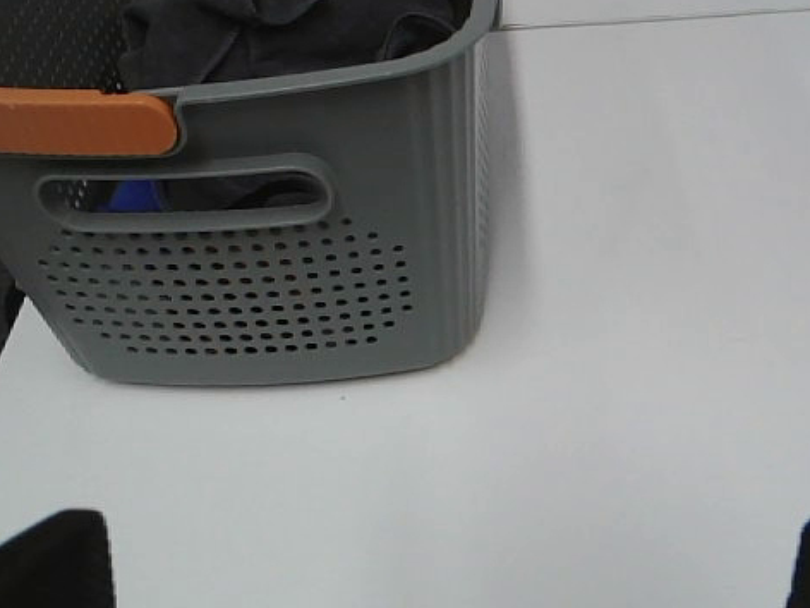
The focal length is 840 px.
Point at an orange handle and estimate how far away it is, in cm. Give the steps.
Pixel: (50, 121)
Edges: (43, 154), (46, 89)
Apparent size = √((46 - 43)² + (154 - 89)²) = 65 px
True size ≈ 2.4 cm
Depth = focal length × true size / apparent size = 840 × 2.4 / 65 = 31.0 cm
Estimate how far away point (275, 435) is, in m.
0.448
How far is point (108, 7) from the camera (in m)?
0.541
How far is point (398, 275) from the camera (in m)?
0.398
